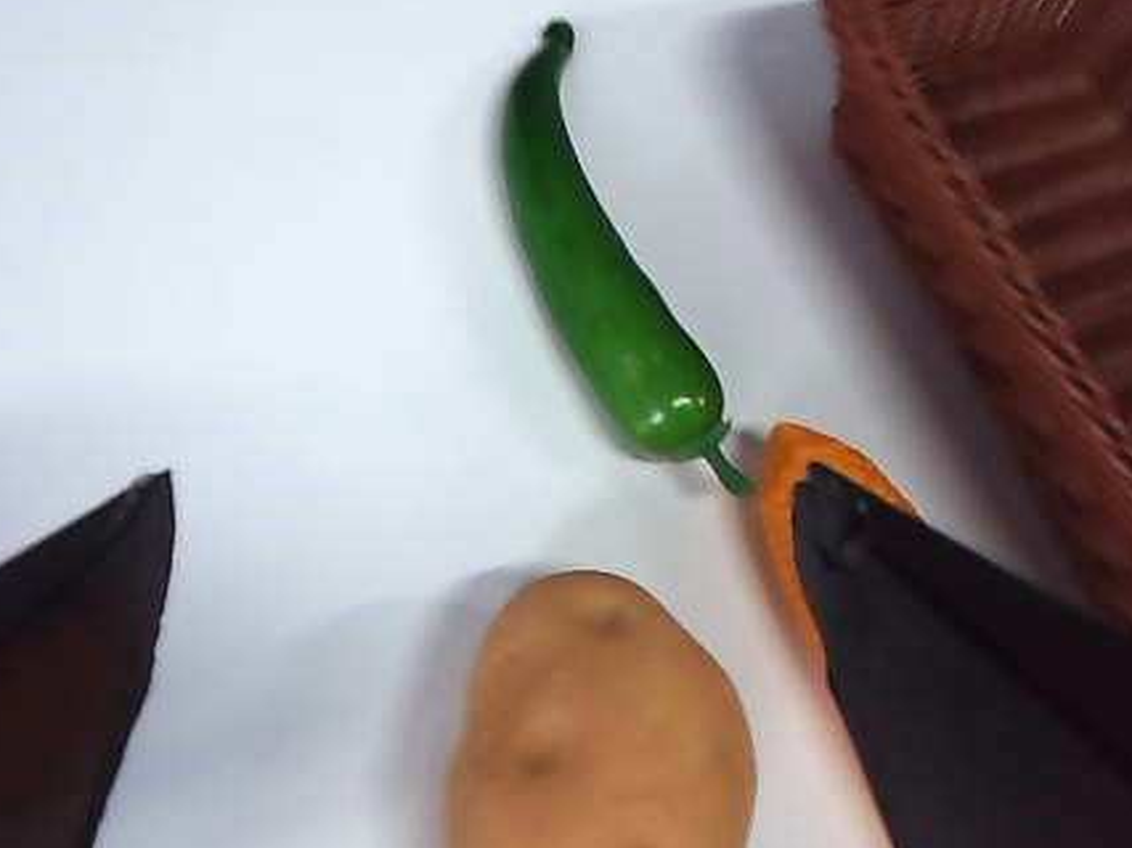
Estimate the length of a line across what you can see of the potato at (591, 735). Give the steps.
Real size ≈ 6.2 cm
Endpoints: (459, 735), (751, 735)
Size in pixels = 751 − 459 = 292 px
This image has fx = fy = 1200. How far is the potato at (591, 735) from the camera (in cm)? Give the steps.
Depth = focal length × real size ÷ size in pixels = 1200 × 6.2 ÷ 292 = 25.5 cm
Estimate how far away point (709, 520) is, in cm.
35.6
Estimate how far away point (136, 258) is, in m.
0.334
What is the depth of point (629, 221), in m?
0.399
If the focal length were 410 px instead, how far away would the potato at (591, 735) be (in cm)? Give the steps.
Depth = focal length × real size ÷ size in pixels = 410 × 6.2 ÷ 292 = 8.7 cm
